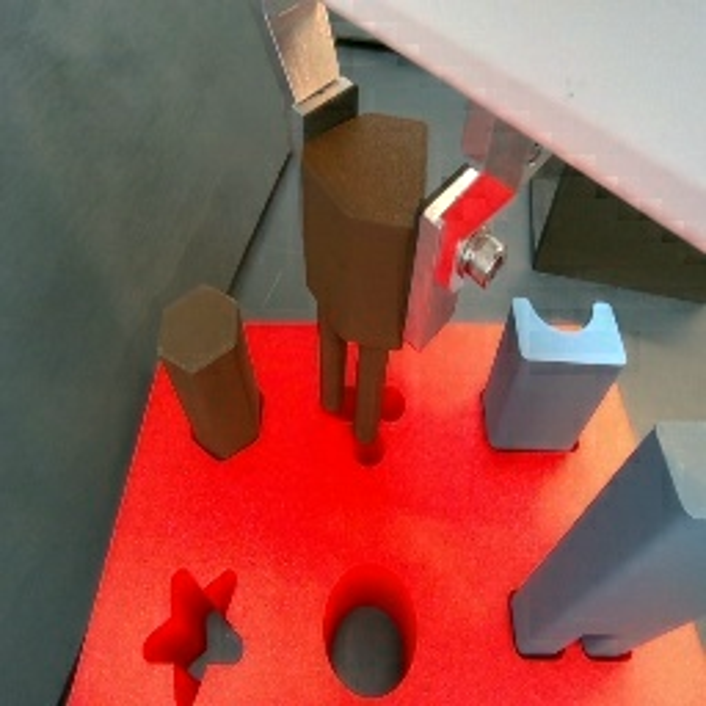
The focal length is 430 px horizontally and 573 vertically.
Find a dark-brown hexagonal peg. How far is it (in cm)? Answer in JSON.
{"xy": [205, 354], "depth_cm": 15.9}
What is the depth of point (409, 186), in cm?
12.4
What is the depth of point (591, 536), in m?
0.108
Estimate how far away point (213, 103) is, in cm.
32.3
